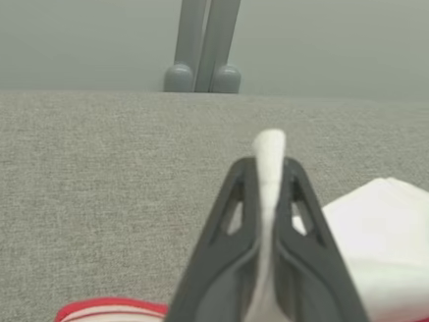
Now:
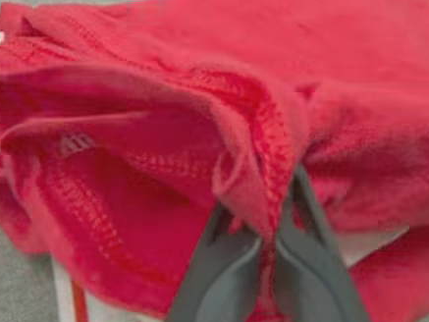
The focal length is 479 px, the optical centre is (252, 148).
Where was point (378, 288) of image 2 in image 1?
out of view
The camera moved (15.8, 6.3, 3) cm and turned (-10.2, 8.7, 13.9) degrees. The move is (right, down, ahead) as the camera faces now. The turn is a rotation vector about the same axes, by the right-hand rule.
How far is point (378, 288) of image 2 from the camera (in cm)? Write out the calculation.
Same point in image 1: out of view, so can't triangulate
Depth ≈ 15.8 cm
